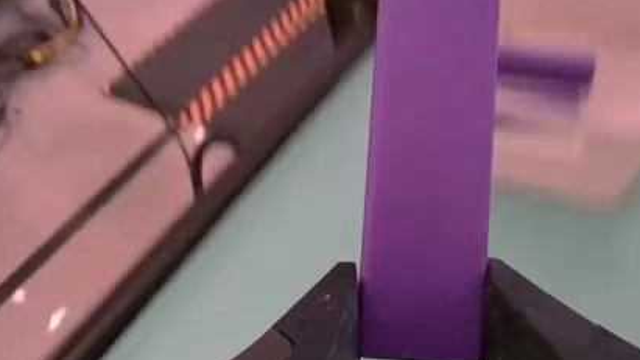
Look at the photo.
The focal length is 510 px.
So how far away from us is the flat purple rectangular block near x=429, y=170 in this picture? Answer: Approx. 3.5 in
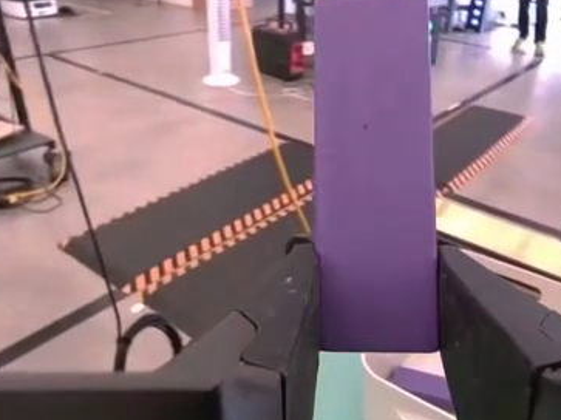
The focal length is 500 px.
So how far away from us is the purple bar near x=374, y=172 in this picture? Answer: Approx. 4.0 in
